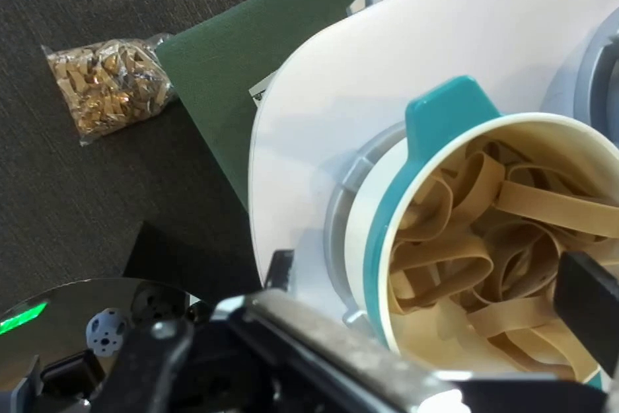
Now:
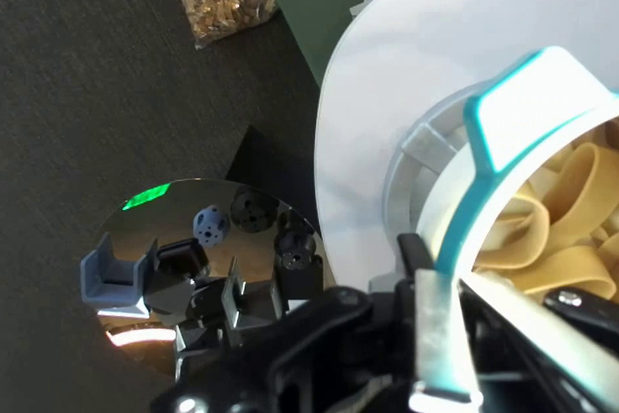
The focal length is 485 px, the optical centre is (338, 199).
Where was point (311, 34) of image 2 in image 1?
[211, 116]
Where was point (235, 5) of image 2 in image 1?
[124, 99]
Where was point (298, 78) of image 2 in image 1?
[194, 168]
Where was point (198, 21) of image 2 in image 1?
[83, 117]
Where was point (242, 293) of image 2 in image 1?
hidden
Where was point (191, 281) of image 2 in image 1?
[86, 402]
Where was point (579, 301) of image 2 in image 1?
moved
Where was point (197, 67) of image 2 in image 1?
[82, 165]
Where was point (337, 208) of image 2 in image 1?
hidden
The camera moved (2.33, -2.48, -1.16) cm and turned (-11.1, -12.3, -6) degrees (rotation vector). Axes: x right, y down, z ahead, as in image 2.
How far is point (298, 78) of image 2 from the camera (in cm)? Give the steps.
In image 1: (194, 168)
Lens distortion: small
Corrected for the turn = (194, 168) rotated by (11.1, 12.3, 6) degrees = (308, 65)
Parallax in y = 65 − 78 = -13 px
Pixels from centre = 65 − 199 = -134 px
Depth = (focal length × move down − pixels from centre × move ahead) ÷ parallax = (485 × (-2.48) − (-134) × (-1.16)) ÷ (-13) = (-1202.8 − 155.44) ÷ (-13) = -1358.24 ÷ (-13) = 104.5 cm
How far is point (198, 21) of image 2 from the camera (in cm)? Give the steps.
In image 1: (83, 117)
Lens distortion: small
Corrected for the turn = (83, 117) rotated by (11.1, 12.3, 6) degrees = (208, 6)
Parallax in y = 6 − 21 = -15 px
Pixels from centre = 6 − 199 = -193 px
Depth = (focal length × move down − pixels from centre × move ahead) ÷ parallax = (485 × (-2.48) − (-193) × (-1.16)) ÷ (-15) = (-1202.8 − 223.88) ÷ (-15) = -1426.68 ÷ (-15) = 95.1 cm
